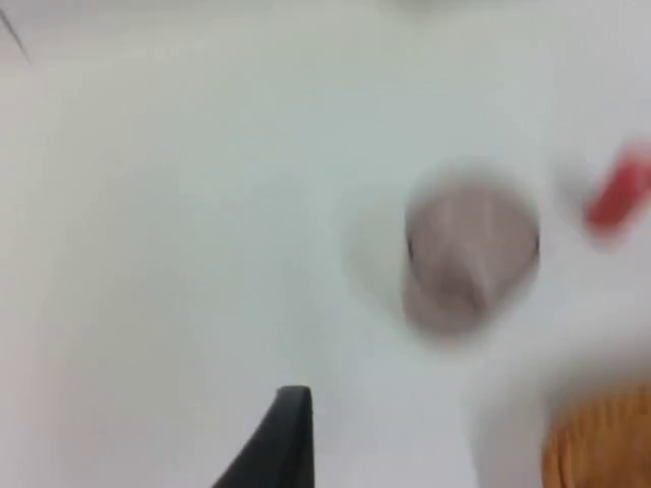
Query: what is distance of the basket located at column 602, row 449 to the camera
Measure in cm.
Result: 35.3 centimeters
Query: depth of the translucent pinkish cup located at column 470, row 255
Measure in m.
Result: 0.359 meters
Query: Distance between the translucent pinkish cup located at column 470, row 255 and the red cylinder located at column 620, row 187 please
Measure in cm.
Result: 11.9 centimeters
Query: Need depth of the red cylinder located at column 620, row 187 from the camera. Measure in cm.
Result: 39.8 centimeters
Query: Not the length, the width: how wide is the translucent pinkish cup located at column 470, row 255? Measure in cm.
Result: 6.8 centimeters
